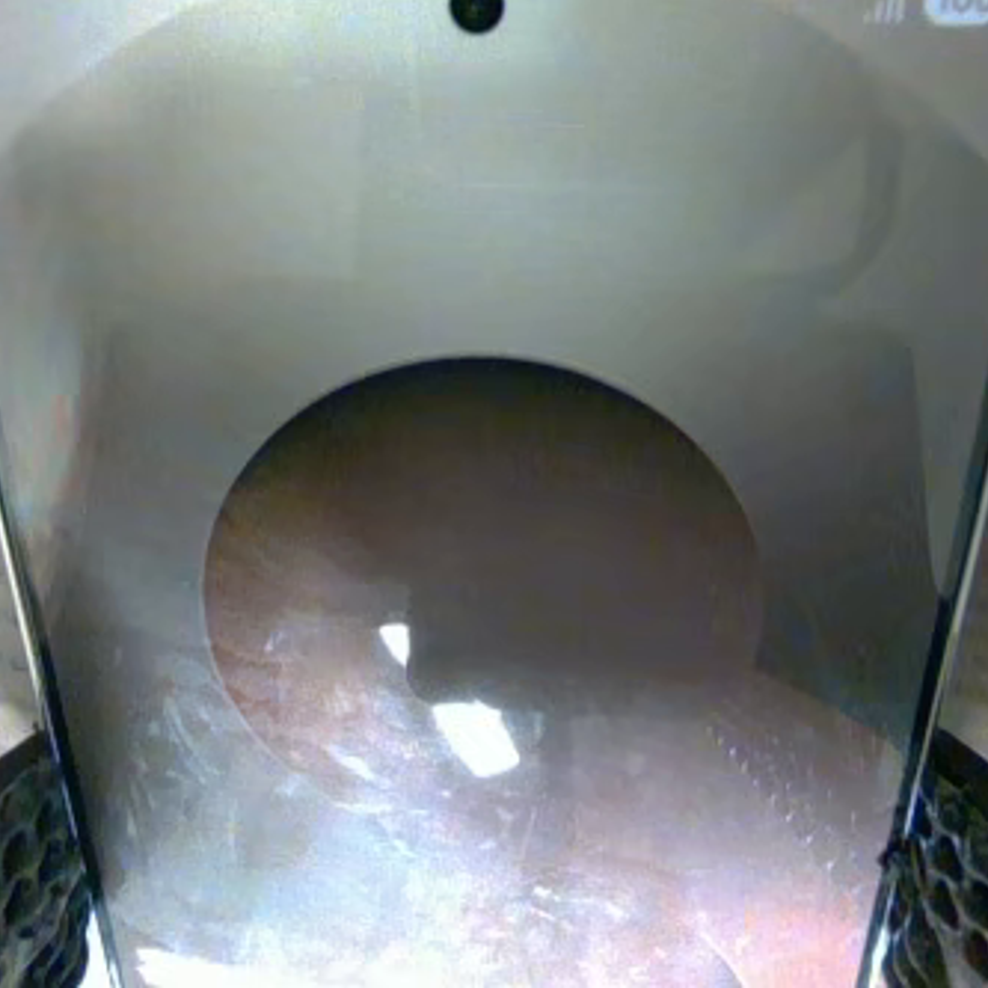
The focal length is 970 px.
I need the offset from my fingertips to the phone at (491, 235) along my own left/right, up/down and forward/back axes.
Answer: Estimate: 0.1 inches to the right, 2.2 inches up and 0.0 inches back.
